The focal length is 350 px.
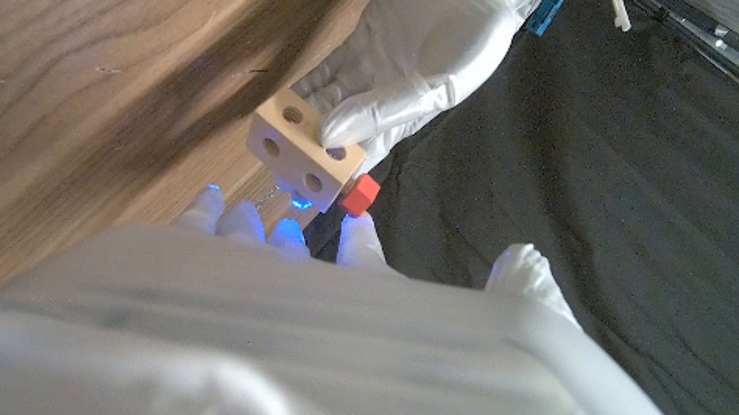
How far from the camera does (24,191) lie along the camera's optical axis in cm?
16.9

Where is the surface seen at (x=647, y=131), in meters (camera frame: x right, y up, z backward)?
(0.625, 0.161, -0.856)

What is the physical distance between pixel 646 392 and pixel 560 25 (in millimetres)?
760

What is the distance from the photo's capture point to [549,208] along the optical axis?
0.782 m

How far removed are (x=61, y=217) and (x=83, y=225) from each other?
2.0cm

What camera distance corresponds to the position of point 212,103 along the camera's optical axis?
24.5cm

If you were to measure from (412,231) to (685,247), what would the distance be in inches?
22.04

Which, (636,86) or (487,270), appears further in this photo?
(636,86)

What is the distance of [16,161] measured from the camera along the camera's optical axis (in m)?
0.156

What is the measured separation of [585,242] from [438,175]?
0.320 metres

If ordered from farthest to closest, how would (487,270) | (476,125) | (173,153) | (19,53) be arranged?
1. (476,125)
2. (487,270)
3. (173,153)
4. (19,53)

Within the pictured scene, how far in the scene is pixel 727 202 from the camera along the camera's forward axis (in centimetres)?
82.7

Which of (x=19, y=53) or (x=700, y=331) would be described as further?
(x=700, y=331)

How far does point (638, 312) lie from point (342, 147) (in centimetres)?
78.6

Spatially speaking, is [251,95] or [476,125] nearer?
[251,95]

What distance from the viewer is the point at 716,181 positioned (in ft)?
2.753

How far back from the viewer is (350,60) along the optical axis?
0.783ft

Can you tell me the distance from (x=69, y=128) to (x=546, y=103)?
90.2 cm

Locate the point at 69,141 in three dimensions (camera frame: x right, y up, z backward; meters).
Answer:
(-0.165, 0.034, -0.172)

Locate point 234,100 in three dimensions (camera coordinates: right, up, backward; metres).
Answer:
(-0.108, 0.079, -0.264)

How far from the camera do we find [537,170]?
2.626 ft

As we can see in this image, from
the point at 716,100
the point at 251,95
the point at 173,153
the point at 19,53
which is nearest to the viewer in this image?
the point at 19,53

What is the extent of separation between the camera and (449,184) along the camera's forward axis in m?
0.771
